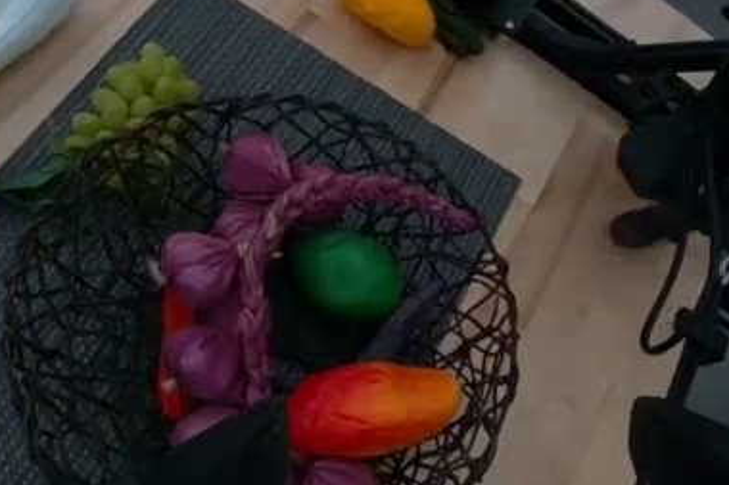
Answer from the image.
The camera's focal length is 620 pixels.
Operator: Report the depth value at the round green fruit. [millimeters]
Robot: 437
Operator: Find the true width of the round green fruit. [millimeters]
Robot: 89
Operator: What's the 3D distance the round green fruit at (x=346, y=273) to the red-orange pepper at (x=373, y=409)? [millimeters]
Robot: 104
